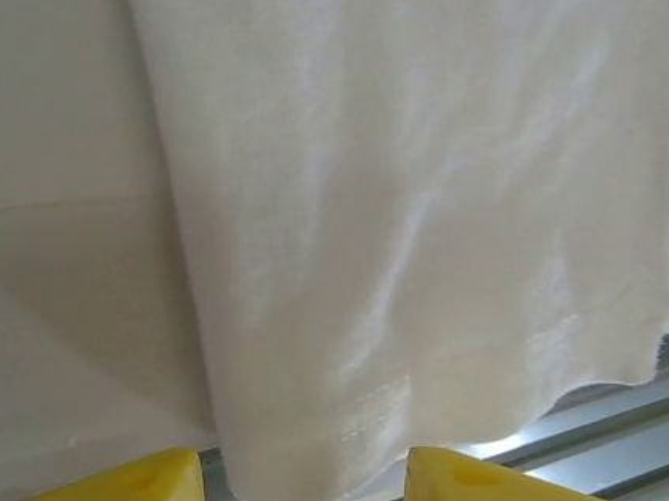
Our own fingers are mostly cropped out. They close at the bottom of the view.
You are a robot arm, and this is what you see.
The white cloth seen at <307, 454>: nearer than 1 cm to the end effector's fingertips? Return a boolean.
false
